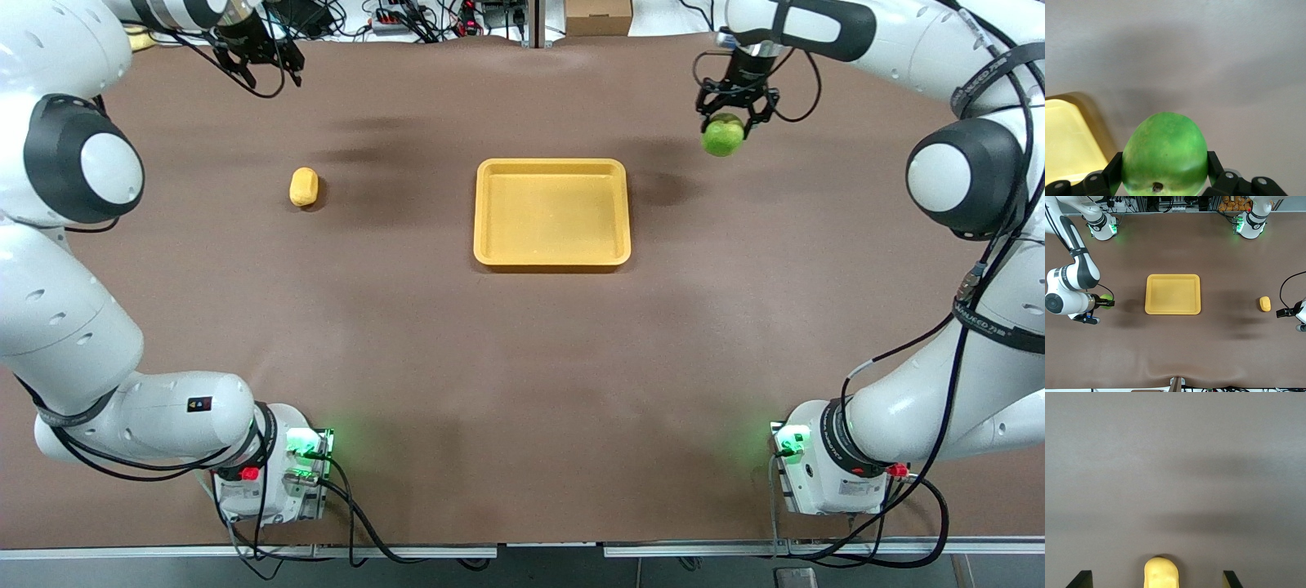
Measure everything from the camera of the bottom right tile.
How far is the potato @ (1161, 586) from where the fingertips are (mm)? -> About 159 mm
